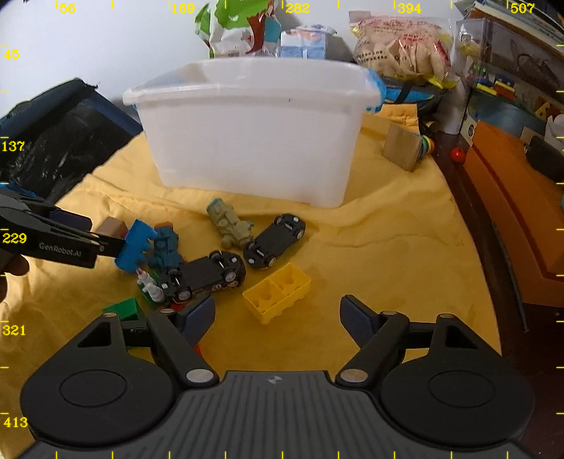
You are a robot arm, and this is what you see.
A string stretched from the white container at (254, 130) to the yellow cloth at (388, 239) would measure 0.17 metres.
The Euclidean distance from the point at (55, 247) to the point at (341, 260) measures 0.24 metres.
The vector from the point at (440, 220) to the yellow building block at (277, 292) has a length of 0.21 metres.
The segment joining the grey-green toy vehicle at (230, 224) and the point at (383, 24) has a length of 0.61 metres.
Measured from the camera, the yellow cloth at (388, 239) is 0.25 metres away.
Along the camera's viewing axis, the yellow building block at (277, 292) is 0.20 metres out.
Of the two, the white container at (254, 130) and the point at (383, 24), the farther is the point at (383, 24).
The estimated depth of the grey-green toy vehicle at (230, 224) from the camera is 0.26 metres.
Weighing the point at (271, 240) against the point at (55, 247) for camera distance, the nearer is the point at (55, 247).
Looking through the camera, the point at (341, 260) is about 0.24 metres away.
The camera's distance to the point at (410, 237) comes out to 0.25 metres.
